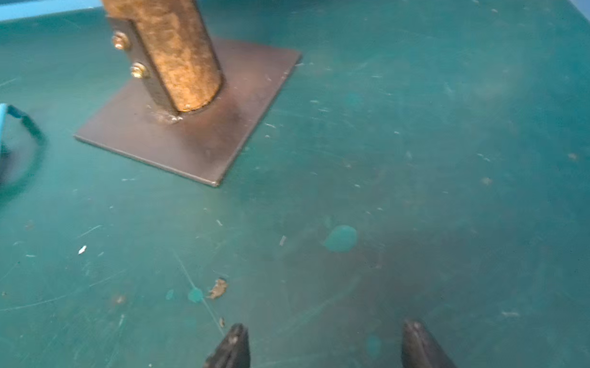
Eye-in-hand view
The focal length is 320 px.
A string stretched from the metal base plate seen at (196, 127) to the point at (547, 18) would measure 13 inches.
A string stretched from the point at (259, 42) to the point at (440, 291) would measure 10 inches.
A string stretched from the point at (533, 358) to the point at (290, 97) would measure 9 inches.
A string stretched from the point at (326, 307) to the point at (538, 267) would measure 5 inches.
